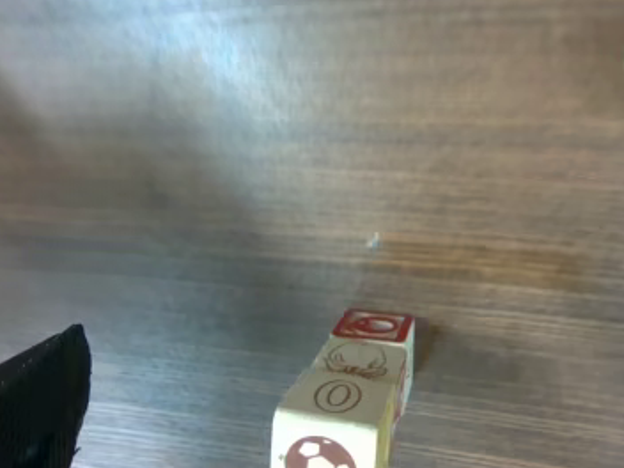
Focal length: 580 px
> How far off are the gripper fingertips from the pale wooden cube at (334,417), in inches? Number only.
3
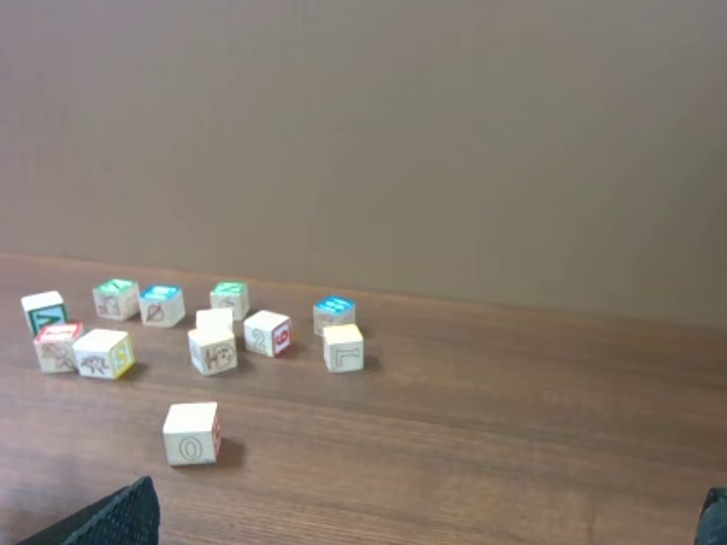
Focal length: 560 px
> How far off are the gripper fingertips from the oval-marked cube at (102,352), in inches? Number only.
17
